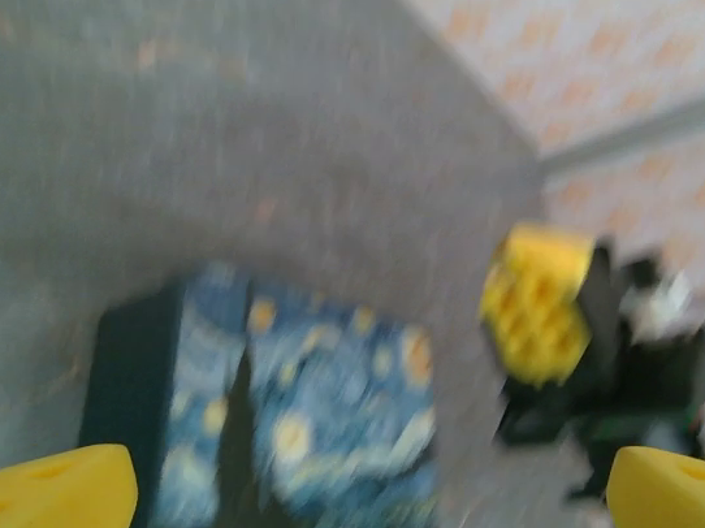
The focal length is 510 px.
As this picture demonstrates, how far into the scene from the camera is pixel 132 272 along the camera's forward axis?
10.29 inches

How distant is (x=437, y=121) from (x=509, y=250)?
0.388 m

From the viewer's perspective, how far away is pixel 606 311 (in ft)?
0.716

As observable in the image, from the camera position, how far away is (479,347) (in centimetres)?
52.6

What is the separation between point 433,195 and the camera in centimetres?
52.8

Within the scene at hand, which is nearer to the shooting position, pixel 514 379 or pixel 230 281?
pixel 230 281

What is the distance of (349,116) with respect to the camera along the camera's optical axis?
1.462 ft

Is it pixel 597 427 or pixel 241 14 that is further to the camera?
pixel 241 14

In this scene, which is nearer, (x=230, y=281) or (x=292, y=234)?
(x=230, y=281)

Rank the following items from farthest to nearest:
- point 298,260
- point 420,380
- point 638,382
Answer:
1. point 298,260
2. point 420,380
3. point 638,382

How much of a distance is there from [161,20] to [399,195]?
0.243 meters

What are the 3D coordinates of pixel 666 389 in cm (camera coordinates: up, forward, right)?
(-5.1, 20.1, 12.7)

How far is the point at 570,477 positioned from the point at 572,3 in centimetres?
58.2

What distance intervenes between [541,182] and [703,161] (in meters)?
0.224

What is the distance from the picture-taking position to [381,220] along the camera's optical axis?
445mm

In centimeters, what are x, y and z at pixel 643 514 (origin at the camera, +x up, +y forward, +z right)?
(-4.1, 8.1, 4.8)

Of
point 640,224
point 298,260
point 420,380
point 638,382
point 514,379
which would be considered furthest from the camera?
point 640,224

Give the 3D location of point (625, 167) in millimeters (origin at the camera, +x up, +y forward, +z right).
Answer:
(155, 807, 435)

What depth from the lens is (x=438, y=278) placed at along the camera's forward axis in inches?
19.49

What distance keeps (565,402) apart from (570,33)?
1.891ft

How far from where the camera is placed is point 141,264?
26.6 centimetres

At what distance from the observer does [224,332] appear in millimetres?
204

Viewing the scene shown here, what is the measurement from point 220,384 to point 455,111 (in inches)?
20.35
